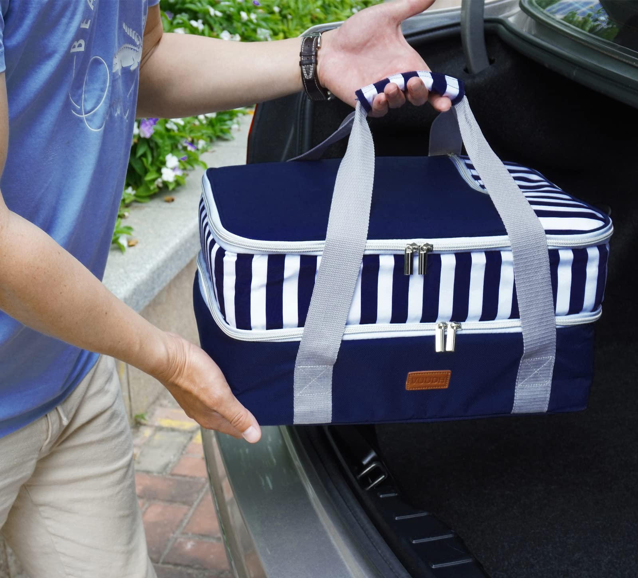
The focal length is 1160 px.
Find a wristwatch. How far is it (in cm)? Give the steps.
Location: (312, 67)
Edge pixels: (308, 34), (316, 99)
Apparent size = √((316 − 308)² + (99 − 34)²) = 65 px
True size ≈ 7.0 cm
Depth = focal length × true size ÷ apparent size = 1160 × 7.0 ÷ 65 = 124.9 cm
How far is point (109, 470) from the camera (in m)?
1.163
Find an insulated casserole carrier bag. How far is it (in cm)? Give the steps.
Location: (398, 282)
Edge pixels: (197, 276), (602, 288)
Apparent size = √((602 − 197)² + (288 − 276)²) = 405 px
True size ≈ 37.5 cm
Depth = focal length × true size ÷ apparent size = 1160 × 37.5 ÷ 405 = 107.4 cm
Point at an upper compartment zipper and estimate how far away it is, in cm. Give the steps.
Location: (377, 244)
Edge pixels: (214, 234), (603, 240)
Apparent size = √((603 − 214)² + (240 − 234)²) = 389 px
True size ≈ 34.9 cm
Depth = focal length × true size ÷ apparent size = 1160 × 34.9 ÷ 389 = 104.1 cm
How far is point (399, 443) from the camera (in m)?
1.440
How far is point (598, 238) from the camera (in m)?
1.069
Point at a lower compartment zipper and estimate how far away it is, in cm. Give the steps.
Location: (385, 329)
Edge pixels: (213, 316), (593, 322)
Apparent size = √((593 − 213)² + (322 − 316)²) = 380 px
True size ≈ 34.9 cm
Depth = focal length × true size ÷ apparent size = 1160 × 34.9 ÷ 380 = 106.5 cm
